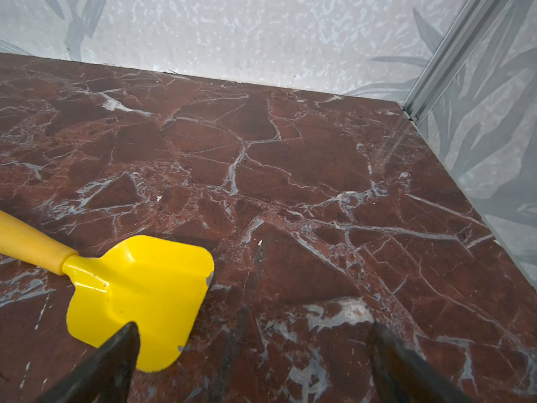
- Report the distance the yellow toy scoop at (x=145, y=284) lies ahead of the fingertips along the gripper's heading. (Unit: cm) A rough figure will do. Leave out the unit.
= 5
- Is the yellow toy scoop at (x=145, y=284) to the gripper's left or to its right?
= left
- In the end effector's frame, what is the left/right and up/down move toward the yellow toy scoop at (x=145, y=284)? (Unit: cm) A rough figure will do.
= 7 to the left, then 3 down
